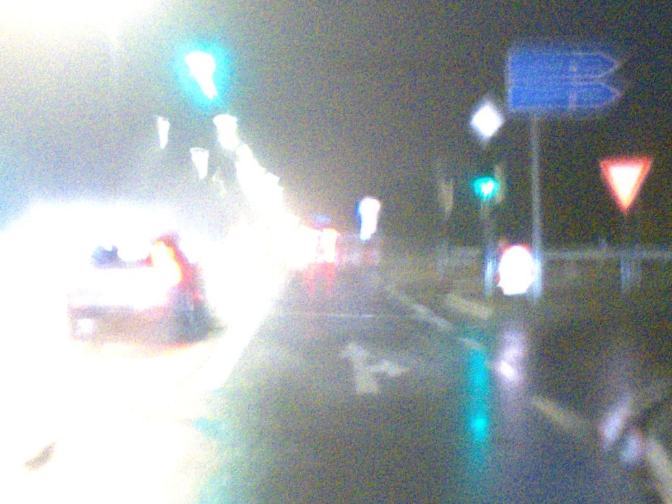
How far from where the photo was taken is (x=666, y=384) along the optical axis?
11236 millimetres

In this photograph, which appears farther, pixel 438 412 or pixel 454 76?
pixel 454 76

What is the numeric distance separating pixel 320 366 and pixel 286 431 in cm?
394

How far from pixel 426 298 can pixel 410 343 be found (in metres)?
9.54

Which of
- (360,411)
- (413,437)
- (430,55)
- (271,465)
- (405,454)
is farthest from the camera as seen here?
(430,55)

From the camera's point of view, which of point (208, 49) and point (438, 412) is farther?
point (208, 49)

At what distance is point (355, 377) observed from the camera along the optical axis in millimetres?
11441

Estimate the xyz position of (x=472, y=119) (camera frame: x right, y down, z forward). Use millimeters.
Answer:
(3316, -3077, 26751)

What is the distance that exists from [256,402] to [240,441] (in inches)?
66.7

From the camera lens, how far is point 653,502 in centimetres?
639

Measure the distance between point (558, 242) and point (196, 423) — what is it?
1584cm

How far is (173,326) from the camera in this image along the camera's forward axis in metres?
15.7

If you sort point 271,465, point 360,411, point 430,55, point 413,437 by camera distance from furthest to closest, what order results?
point 430,55 > point 360,411 > point 413,437 > point 271,465

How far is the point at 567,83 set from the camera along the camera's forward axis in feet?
81.7

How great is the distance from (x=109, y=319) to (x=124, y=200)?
34406 millimetres

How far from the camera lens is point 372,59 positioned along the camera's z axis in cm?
2671

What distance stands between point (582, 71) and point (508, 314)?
5.73 metres

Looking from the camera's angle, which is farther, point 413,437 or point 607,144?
point 607,144

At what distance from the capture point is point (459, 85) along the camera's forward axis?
26587 millimetres

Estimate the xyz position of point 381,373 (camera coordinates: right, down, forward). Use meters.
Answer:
(0.45, 1.14, 10.89)

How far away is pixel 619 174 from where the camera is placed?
25.5m

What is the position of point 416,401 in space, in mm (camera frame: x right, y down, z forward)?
(728, 1274, 9923)

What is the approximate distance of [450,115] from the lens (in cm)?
2686
